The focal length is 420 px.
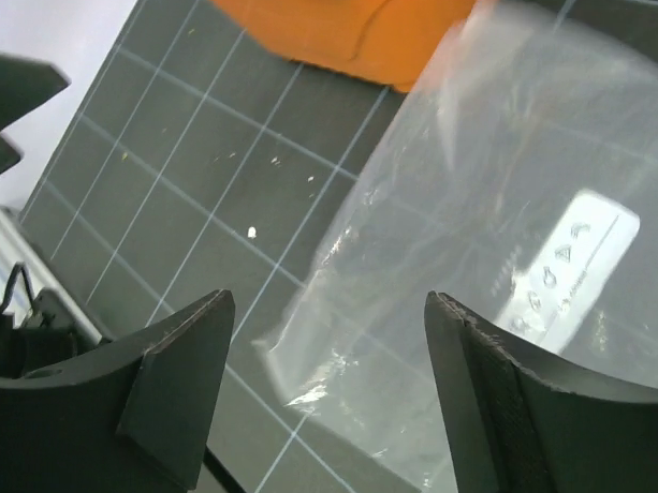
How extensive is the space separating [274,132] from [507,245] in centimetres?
25.2

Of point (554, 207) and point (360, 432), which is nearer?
point (554, 207)

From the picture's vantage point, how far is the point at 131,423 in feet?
0.25

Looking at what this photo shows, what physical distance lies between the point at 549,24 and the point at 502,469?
35.9cm

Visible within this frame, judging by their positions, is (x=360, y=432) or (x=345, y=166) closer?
(x=360, y=432)

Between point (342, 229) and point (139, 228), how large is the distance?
0.862ft

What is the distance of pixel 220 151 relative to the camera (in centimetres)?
45.9

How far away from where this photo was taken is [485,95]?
340 millimetres

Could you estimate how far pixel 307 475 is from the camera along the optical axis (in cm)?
34.5

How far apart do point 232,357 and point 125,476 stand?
333 mm

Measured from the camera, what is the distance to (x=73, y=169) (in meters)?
0.57

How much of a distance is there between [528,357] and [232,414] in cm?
35.5

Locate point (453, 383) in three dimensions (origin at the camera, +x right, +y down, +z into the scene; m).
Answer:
(0.035, 0.038, 0.116)

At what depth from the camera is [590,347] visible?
275 mm

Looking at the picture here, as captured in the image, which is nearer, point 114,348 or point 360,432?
point 114,348

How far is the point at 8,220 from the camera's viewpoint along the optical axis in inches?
23.97

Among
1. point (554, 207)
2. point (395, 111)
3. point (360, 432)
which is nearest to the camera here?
point (554, 207)

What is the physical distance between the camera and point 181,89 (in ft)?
1.67

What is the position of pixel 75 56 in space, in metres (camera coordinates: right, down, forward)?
(-0.362, -0.272, 0.602)

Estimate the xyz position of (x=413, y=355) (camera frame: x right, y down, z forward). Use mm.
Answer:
(66, 85, 326)

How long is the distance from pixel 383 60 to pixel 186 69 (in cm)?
30.2

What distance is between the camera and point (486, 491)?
9.0cm

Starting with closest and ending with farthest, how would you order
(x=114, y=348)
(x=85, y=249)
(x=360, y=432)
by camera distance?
(x=114, y=348), (x=360, y=432), (x=85, y=249)
